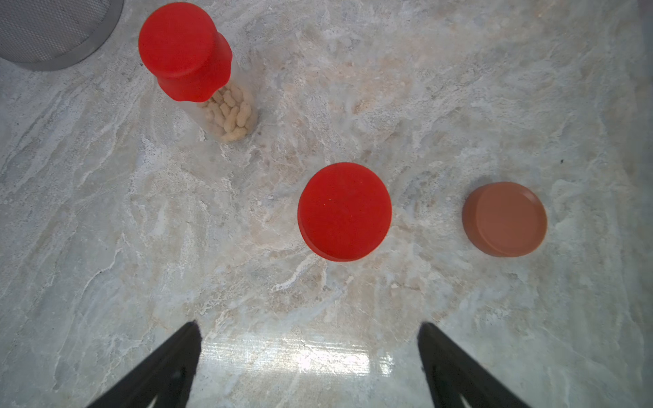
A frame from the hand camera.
Q: Working up from the photo's lower edge, would the jar be met sooner than the brown lid?
[A] yes
[B] no
A: [B] no
Q: If something is placed just left of the jar in the picture, is it on the side of the jar that faces the brown lid?
[A] no
[B] yes
A: [A] no
Q: If this image were projected onto a thin screen and watched from behind the screen, would the jar appear to the left or right of the brown lid?
[A] right
[B] left
A: [A] right
Q: Pulling a blind down over this picture from the top, which disappears first: the jar or the brown lid?
[A] the jar
[B] the brown lid
A: [A] the jar
